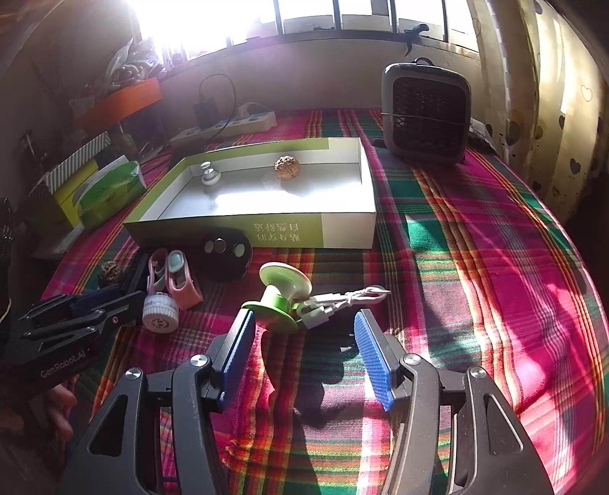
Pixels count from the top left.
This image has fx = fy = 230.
Looking at the picture, is the white cap at x=159, y=315 down or up from the walnut at x=286, y=167? Just say which. down
Tell me whether the grey heater at x=426, y=100 is left or right of the white cap at x=159, y=315 in the image. right
If the robot picked up the white cap at x=159, y=315, would it need to carry it left or right to reach the walnut at x=286, y=167? right
Vertically in the image, from the grey heater at x=426, y=100 to the white cap at x=159, y=315: up or down? down
If the robot picked up the white cap at x=159, y=315 and set it down at the grey heater at x=426, y=100, would the object move farther from the camera or closer to the camera? farther
The walnut at x=286, y=167 doesn't move, so does the white cap at x=159, y=315 have to travel farther from the camera or closer to the camera to get to it? farther
Check this for me: is the walnut at x=286, y=167 wider than 2 inches? (Y/N) N.
